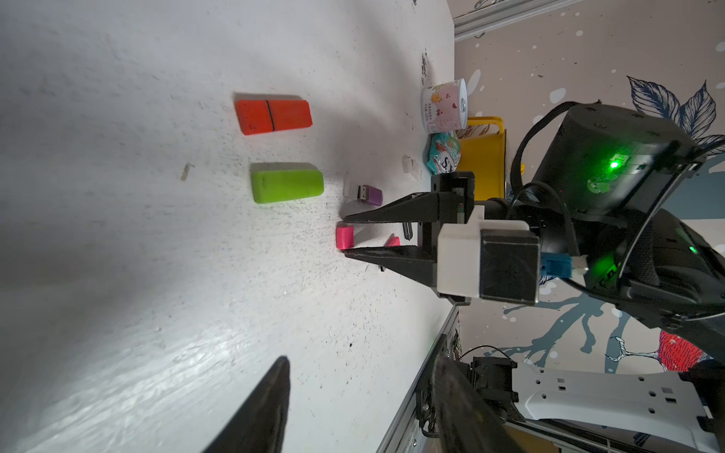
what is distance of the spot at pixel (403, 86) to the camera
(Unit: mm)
355 mm
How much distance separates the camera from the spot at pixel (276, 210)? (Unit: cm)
16.4 cm
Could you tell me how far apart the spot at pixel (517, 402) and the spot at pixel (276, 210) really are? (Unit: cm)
46.3 cm
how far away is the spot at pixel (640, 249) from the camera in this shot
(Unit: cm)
18.5 cm
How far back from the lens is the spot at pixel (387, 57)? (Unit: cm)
31.0 cm
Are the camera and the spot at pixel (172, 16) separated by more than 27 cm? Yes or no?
No
